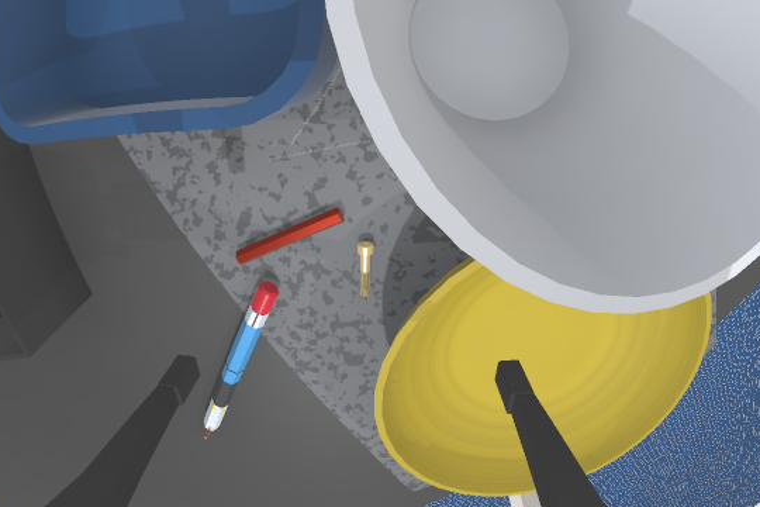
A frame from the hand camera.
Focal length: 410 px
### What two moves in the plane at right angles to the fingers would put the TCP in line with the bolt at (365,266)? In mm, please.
4 right, 5 up

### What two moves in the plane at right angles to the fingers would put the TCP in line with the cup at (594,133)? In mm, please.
71 right, 63 up

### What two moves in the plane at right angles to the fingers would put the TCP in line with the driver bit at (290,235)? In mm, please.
24 left, 18 up

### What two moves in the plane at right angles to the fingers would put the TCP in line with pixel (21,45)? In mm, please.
121 left, 104 up

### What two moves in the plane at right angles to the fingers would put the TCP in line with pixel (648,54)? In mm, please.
84 right, 88 up

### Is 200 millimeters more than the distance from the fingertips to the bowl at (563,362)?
yes

